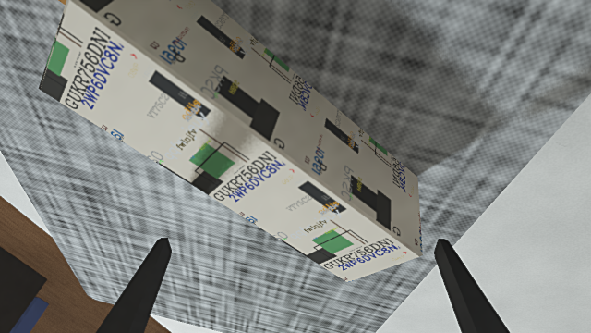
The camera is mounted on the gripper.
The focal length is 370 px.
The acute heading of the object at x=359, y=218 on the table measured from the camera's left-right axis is 40 deg.
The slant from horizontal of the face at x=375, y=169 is 90 deg.
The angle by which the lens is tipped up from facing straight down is 46 deg.
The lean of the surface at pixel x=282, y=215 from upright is 90 deg.
